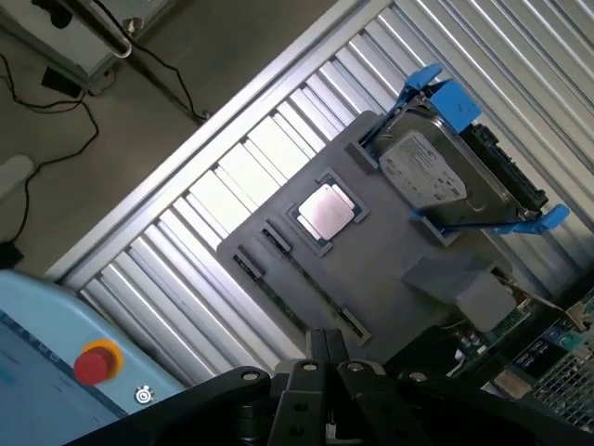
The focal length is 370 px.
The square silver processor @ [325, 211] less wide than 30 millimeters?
no

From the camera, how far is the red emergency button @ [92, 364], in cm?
30.3 centimeters

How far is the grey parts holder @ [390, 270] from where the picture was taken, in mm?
356 millimeters

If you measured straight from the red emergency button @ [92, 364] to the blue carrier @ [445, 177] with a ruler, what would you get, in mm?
316 millimeters

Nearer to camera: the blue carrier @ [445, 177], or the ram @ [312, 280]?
the blue carrier

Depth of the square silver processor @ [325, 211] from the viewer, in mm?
342 millimeters

